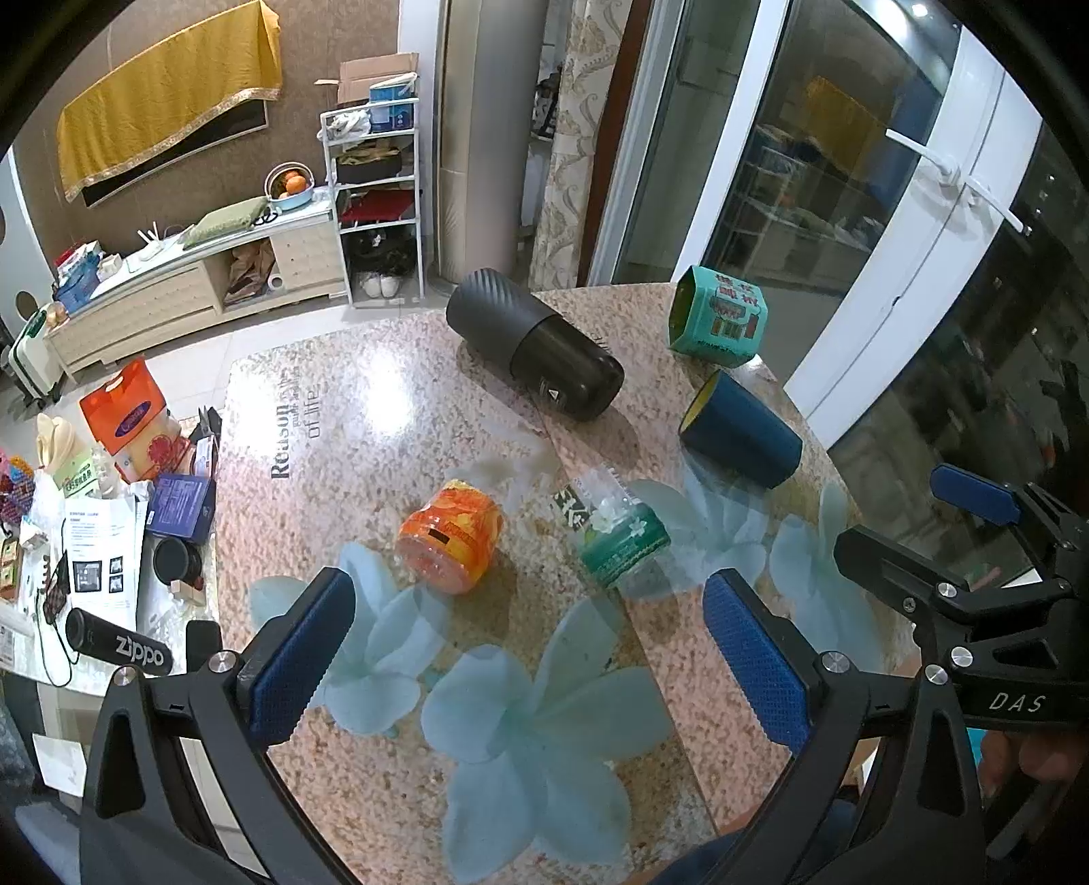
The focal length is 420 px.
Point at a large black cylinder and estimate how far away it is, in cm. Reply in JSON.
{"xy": [512, 327], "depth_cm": 36.4}
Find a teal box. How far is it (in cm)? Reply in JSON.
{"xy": [716, 314], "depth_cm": 39.6}
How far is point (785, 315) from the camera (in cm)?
189.0
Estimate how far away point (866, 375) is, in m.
0.599
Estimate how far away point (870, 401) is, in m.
0.599
